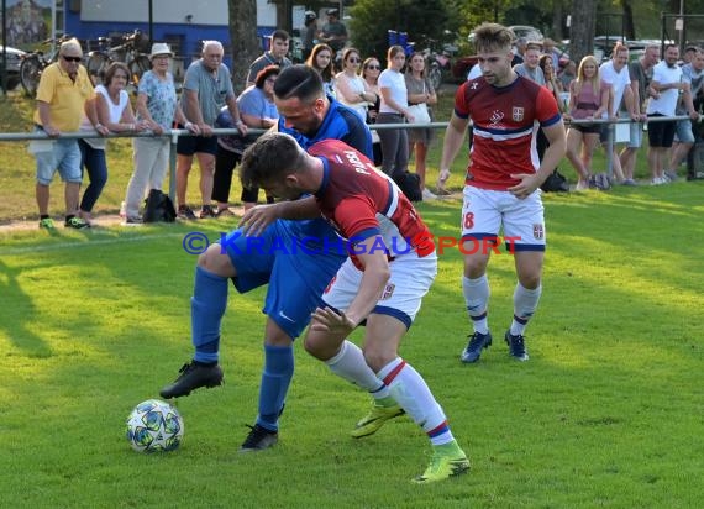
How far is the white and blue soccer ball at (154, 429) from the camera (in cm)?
625.4
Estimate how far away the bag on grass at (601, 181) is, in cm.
1792.2
